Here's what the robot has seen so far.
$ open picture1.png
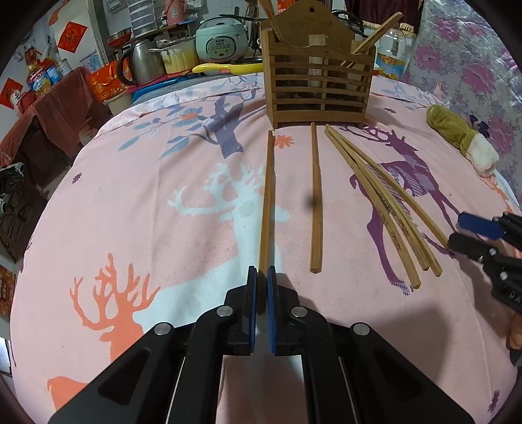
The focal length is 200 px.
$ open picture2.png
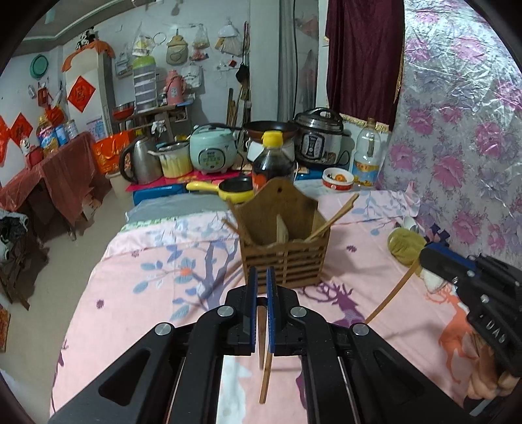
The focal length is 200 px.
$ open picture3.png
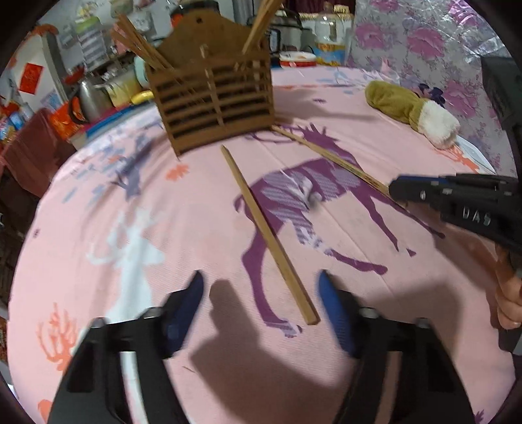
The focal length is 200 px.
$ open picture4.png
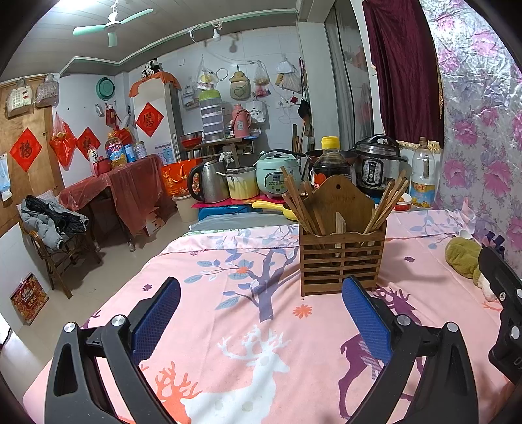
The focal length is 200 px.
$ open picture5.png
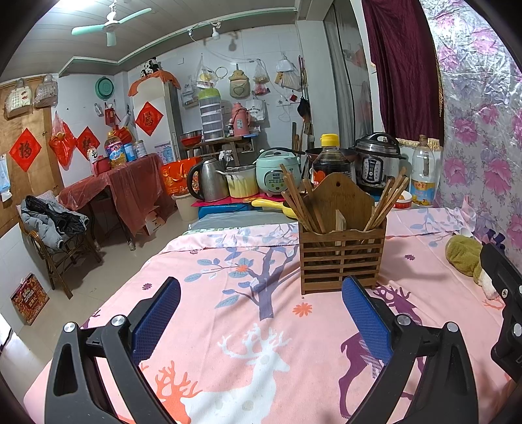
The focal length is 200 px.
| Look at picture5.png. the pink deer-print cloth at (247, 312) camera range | 0.302 m. |
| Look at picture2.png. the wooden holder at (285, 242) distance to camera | 0.305 m. |
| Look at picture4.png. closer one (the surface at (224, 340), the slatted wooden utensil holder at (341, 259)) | The surface at (224, 340). |
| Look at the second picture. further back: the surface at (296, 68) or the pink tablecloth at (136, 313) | The surface at (296, 68). |
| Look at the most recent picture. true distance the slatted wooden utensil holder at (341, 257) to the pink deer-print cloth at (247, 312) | 0.176 m. |
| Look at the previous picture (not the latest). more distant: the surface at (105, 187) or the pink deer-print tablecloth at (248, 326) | The surface at (105, 187). |
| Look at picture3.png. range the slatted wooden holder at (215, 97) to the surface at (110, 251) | 0.204 m. |
